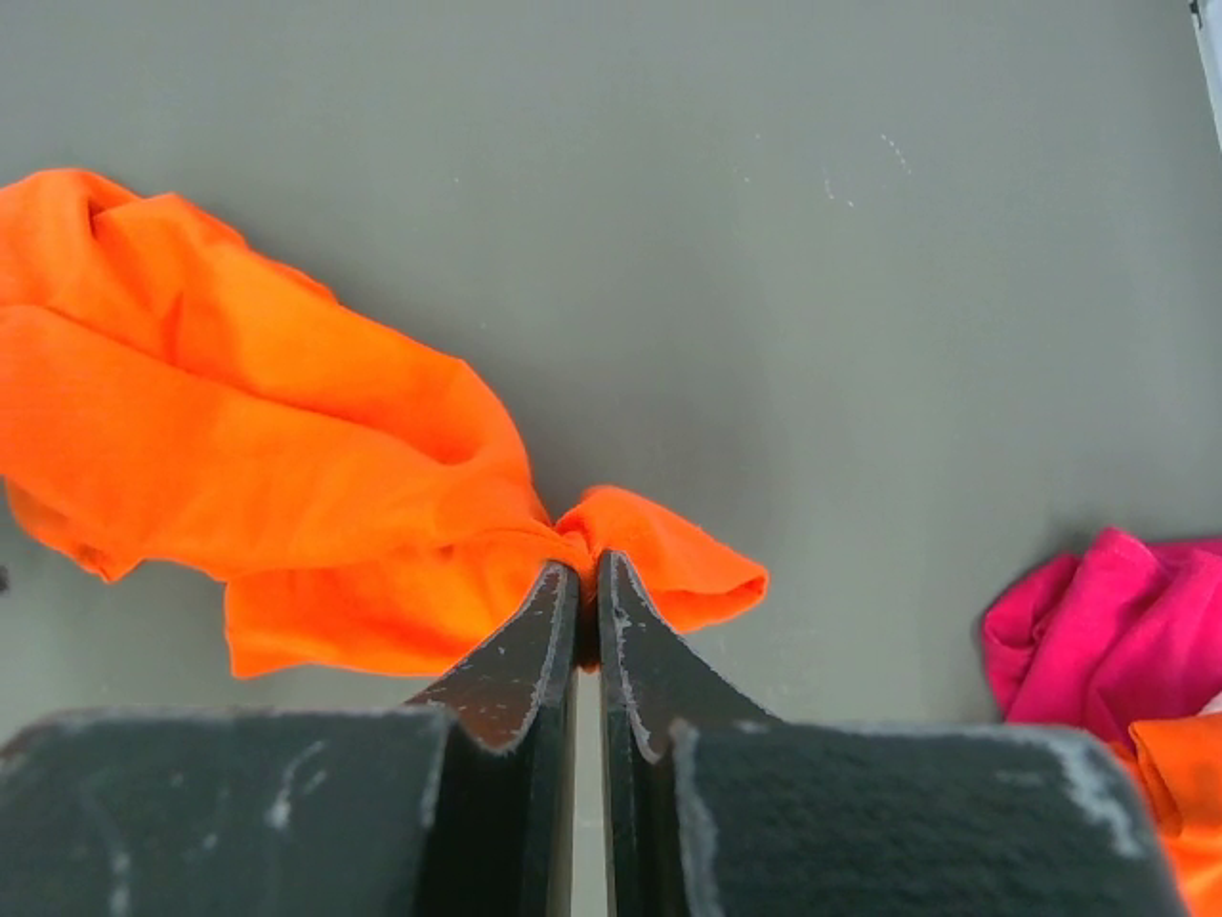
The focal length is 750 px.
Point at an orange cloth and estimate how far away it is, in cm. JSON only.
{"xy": [205, 415], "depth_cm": 34.4}
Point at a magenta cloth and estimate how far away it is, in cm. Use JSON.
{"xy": [1104, 640], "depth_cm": 36.8}
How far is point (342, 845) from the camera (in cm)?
3.0
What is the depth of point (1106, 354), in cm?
43.3
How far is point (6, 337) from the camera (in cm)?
32.9
